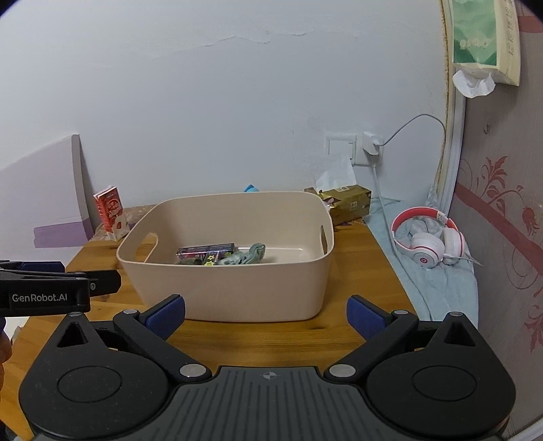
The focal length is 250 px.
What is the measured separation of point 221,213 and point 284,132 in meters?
0.329

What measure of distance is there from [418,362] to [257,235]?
1.430 feet

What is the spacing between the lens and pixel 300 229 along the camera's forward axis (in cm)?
46.7

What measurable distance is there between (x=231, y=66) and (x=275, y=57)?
0.115m

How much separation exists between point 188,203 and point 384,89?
1.944 feet

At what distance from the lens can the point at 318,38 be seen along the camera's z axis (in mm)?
496

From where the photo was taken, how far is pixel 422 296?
0.474 m

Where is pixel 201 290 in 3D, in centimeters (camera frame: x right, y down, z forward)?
(-8.2, 6.4, 30.0)

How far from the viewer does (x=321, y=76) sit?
1.828ft

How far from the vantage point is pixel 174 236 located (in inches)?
18.91

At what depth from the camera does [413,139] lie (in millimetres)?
628

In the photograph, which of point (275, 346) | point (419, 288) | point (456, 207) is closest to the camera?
point (275, 346)

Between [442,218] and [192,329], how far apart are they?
63.8 centimetres

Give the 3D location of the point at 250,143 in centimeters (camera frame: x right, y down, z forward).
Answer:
(-5.0, -26.3, 66.6)

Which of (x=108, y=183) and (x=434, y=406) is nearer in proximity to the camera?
(x=434, y=406)

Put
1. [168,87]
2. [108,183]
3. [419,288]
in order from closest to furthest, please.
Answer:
[419,288] < [168,87] < [108,183]

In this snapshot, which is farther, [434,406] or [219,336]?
[219,336]

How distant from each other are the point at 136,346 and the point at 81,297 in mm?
99

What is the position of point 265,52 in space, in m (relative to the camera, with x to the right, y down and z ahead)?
(-0.008, -0.481, 0.526)

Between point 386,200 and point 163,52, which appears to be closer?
point 163,52

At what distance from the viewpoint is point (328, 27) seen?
18.70 inches

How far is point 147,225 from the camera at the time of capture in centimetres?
40.3

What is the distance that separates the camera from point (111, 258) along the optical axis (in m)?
0.509
